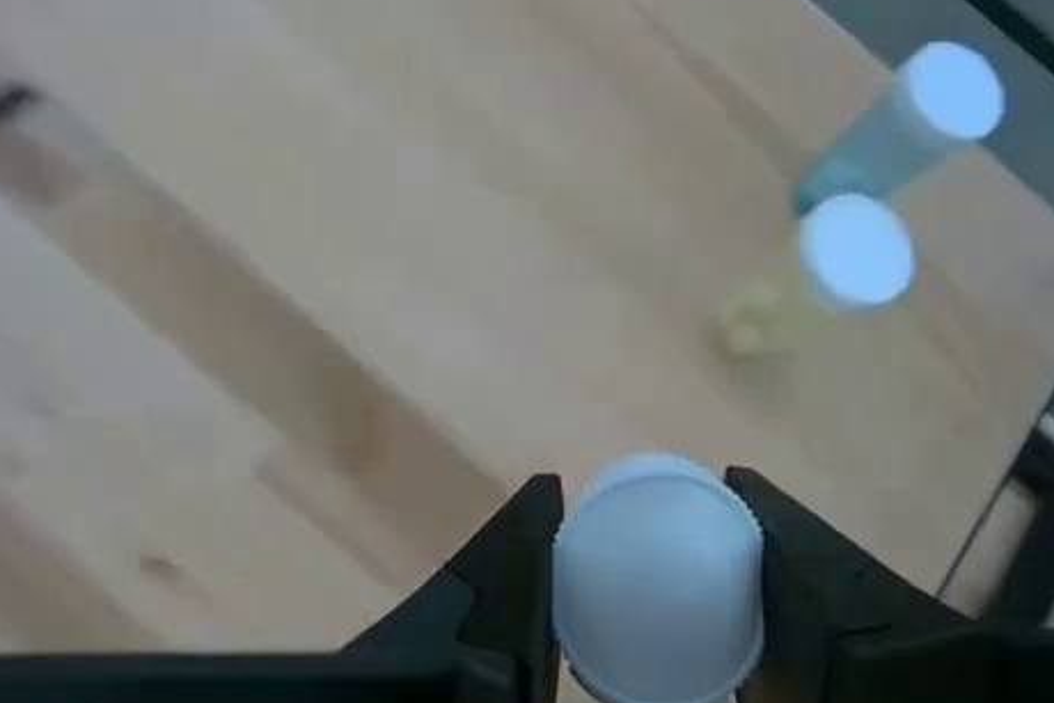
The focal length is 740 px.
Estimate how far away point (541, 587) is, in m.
0.077
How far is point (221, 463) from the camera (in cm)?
32.3
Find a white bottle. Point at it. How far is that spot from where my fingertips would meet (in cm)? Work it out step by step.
Where the fingertips would meet: at (623, 508), depth ≈ 10.9 cm
White bottle: at (942, 104), depth ≈ 17.5 cm
Forward = object depth - fingertip depth = 17.5 - 10.9 = 6.6 cm
Right of the fingertips ≈ 8.3 cm
Down from the fingertips ≈ -8.5 cm
Total distance = √(forward² + right² + down²) = √(6.6² + 8.3² + (-8.5)²) = 13.6 cm
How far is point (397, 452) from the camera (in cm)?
33.8
